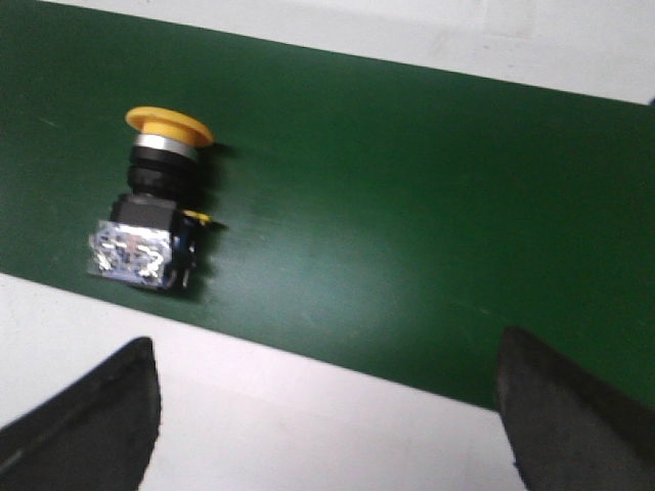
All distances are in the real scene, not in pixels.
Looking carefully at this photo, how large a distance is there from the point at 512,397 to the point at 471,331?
0.12m

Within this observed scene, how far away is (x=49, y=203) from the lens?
261mm

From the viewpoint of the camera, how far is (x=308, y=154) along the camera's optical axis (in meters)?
0.25

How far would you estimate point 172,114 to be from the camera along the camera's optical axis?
0.749ft

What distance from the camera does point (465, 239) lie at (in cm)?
23.2

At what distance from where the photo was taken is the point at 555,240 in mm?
228

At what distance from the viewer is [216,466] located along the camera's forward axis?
28.7cm

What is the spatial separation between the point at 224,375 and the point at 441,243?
153mm

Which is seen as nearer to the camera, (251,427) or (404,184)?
(404,184)

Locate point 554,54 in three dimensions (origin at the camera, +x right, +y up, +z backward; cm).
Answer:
(14.6, 11.4, -32.4)

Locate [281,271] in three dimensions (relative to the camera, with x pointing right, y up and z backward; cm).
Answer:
(-2.0, -1.8, -23.8)

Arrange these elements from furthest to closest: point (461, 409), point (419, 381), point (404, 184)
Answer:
point (461, 409), point (404, 184), point (419, 381)

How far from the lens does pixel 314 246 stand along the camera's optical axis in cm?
23.9

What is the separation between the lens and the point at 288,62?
0.865 feet

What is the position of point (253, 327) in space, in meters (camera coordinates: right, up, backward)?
(-0.033, -0.044, -0.233)

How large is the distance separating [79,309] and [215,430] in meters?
0.11

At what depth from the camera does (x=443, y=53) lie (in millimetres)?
332

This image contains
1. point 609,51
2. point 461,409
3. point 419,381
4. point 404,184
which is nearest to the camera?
point 419,381

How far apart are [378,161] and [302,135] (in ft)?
0.13

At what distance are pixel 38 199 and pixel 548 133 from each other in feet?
0.84

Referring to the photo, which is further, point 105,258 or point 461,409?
point 461,409

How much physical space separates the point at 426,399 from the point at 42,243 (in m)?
0.22

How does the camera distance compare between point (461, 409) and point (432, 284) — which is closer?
point (432, 284)
